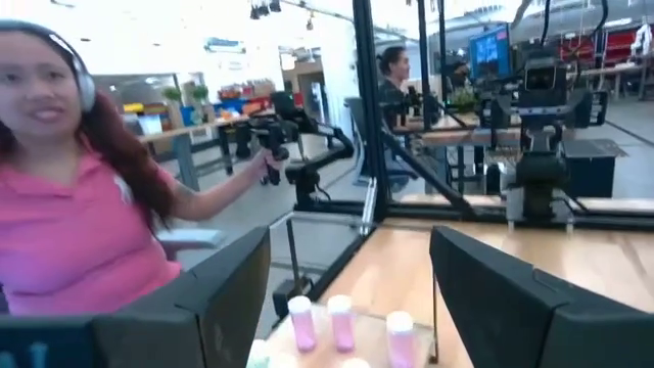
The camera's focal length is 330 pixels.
From the lens, pixel (602, 57) is about 3.90 m away.
The z-distance from the camera to pixel (621, 173) is 2.76 m.
Pixel (26, 201) lies at roughly 0.57 m from the camera.
Of pixel (576, 147) and pixel (327, 96), the camera is farther from pixel (327, 96).
Pixel (602, 57) and pixel (576, 147) sit about 2.65 m from each other.
